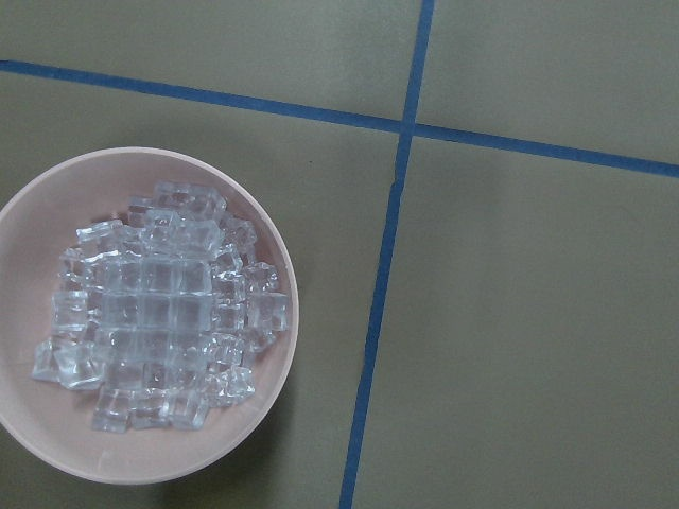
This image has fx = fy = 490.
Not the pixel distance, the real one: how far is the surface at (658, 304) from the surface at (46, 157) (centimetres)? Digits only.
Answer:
50.3
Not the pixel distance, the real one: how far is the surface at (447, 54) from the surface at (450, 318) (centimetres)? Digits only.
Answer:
21.2
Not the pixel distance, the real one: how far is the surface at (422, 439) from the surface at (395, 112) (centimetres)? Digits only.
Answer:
26.0
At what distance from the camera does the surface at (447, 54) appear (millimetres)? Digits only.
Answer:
395
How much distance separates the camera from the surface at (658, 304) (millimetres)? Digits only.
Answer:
387
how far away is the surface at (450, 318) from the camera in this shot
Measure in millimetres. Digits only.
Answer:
388
